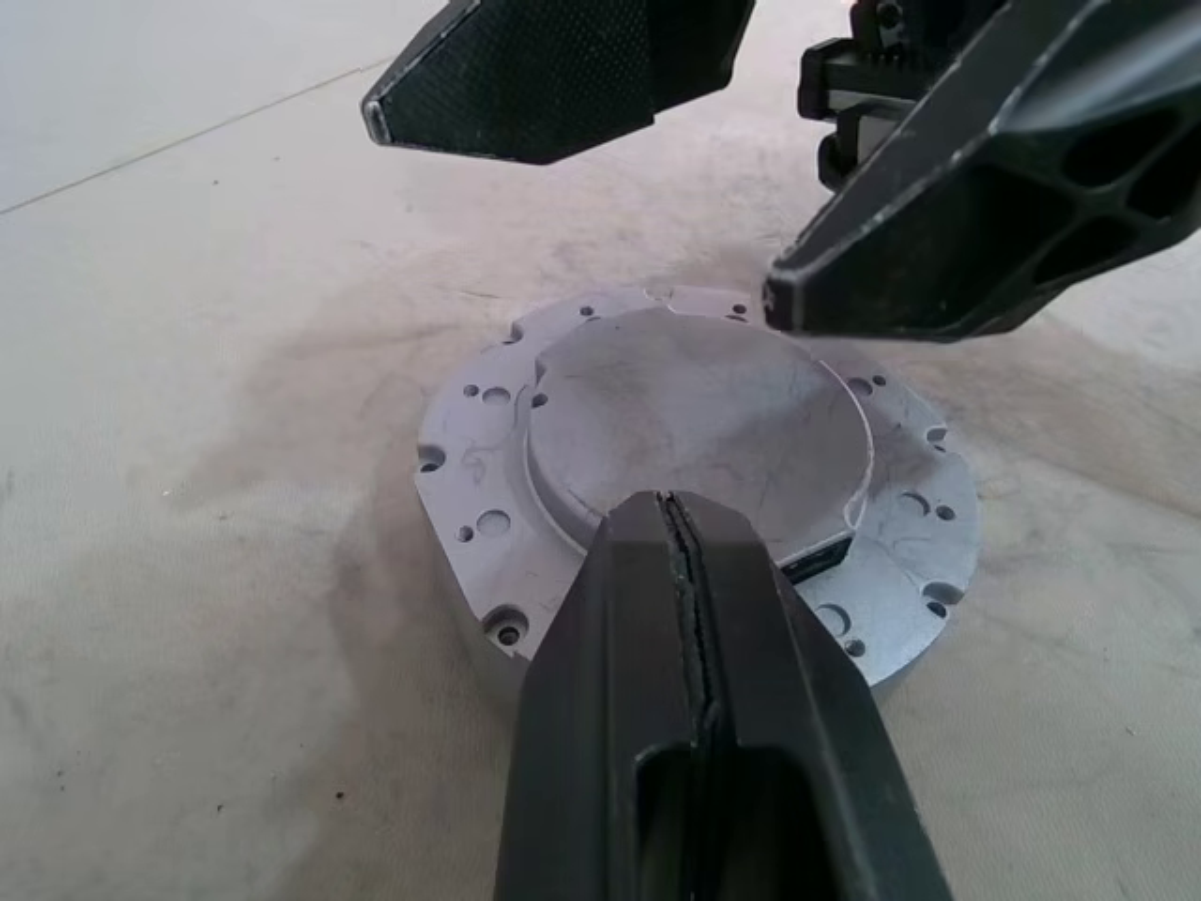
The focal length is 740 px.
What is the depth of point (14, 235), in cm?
20.9
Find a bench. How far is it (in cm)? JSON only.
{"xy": [209, 376], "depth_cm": 17.4}
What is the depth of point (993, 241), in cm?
6.6
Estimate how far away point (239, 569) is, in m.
0.138
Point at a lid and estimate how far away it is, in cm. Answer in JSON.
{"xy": [699, 402], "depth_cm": 12.9}
